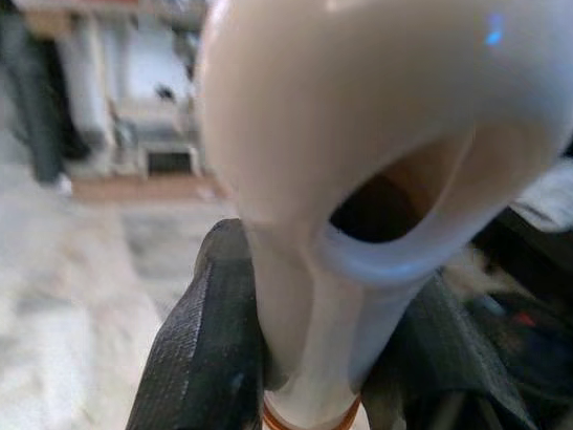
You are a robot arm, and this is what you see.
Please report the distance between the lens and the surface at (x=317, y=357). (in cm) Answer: 6 centimeters.
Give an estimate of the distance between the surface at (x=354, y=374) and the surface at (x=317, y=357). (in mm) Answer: 8 millimeters.
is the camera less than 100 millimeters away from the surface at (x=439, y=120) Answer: Yes.
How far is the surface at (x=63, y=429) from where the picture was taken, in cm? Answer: 88 centimeters.
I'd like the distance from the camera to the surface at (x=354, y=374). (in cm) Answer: 7 centimeters.
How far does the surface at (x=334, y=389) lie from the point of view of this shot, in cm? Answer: 7 centimeters.
